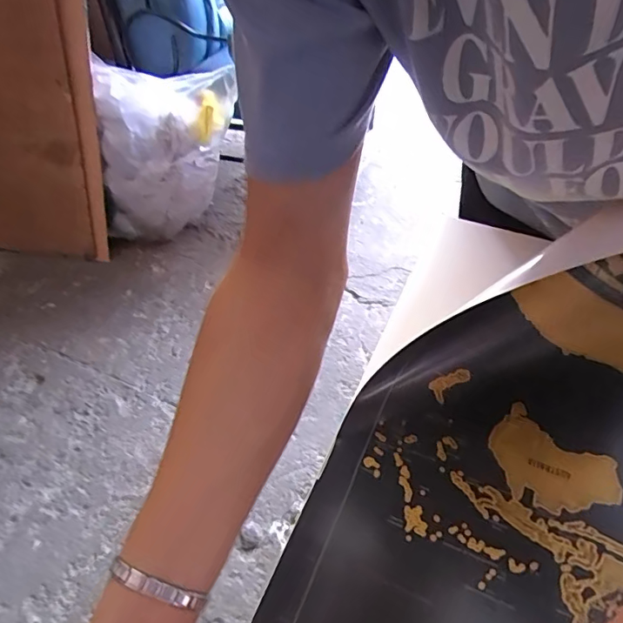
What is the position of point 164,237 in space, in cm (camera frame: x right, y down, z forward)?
(-49.1, -24.5, 163.1)

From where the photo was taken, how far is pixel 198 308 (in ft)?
4.622

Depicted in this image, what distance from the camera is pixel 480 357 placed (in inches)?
15.97

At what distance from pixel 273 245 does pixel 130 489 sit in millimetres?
937

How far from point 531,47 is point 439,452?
0.874 feet

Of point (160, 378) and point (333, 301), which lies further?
point (160, 378)

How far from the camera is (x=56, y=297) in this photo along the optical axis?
1523 mm

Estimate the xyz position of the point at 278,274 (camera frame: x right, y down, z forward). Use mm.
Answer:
(-22, -24, 319)

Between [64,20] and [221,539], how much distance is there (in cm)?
153.7

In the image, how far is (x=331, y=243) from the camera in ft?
1.100

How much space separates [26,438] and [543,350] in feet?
4.051

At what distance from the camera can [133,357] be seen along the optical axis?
1.366 m

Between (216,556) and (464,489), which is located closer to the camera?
(216,556)

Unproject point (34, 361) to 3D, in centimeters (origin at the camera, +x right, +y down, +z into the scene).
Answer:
(-76.7, 13.8, 135.5)

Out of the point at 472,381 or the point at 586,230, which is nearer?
the point at 586,230

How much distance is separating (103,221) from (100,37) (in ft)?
2.036

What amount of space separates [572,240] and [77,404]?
1.244m

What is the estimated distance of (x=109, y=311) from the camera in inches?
57.94

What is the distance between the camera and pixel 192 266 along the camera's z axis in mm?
1627

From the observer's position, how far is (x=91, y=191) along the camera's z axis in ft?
5.100

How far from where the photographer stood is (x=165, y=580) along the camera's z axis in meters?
0.283

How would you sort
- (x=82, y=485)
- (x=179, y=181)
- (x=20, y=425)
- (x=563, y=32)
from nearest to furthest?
(x=563, y=32), (x=82, y=485), (x=20, y=425), (x=179, y=181)

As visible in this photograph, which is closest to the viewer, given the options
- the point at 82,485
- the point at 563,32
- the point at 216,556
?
the point at 563,32
